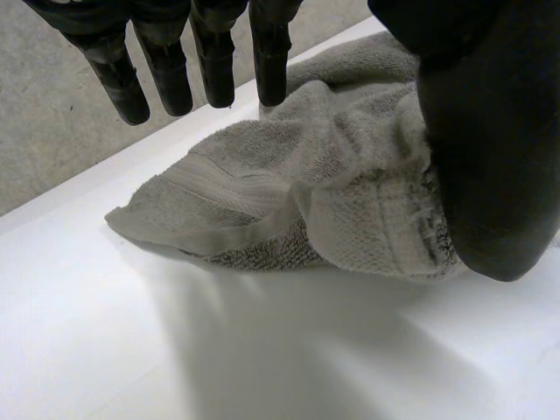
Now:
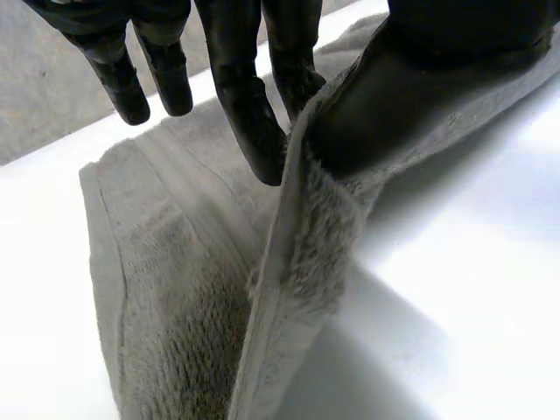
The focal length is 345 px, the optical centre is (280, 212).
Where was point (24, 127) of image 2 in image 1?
[52, 160]
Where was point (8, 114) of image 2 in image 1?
[38, 148]
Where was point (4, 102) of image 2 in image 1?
[35, 137]
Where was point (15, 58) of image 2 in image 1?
[46, 94]
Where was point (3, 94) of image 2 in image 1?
[34, 129]
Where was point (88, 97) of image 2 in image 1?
[114, 128]
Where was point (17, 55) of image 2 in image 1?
[48, 91]
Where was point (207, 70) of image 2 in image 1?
hidden
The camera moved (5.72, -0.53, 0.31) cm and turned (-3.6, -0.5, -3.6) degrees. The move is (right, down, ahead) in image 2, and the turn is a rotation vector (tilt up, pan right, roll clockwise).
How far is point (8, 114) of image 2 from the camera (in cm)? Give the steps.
In image 1: (38, 148)
Lens distortion: small
With the camera's turn undone = (38, 148) rotated by (3.6, 0.5, 3.6) degrees = (44, 111)
Parallax in x = 44 - 8 = 36 px
Pixels from centre = 44 - 280 = -236 px
Depth = (focal length * move right - pixels from centre * move ahead) / parallax = (345 * 5.72 - (-236) * 0.31) / 36 = (1973.4 - (-73.16)) / 36 = 2046.56 / 36 = 56.8 cm
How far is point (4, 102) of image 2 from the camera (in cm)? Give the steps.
In image 1: (35, 137)
Lens distortion: small
With the camera's turn undone = (35, 137) rotated by (3.6, 0.5, 3.6) degrees = (41, 99)
Parallax in x = 41 - 4 = 37 px
Pixels from centre = 41 - 280 = -239 px
Depth = (focal length * move right - pixels from centre * move ahead) / parallax = (345 * 5.72 - (-239) * 0.31) / 37 = (1973.4 - (-74.09)) / 37 = 2047.49 / 37 = 55.3 cm
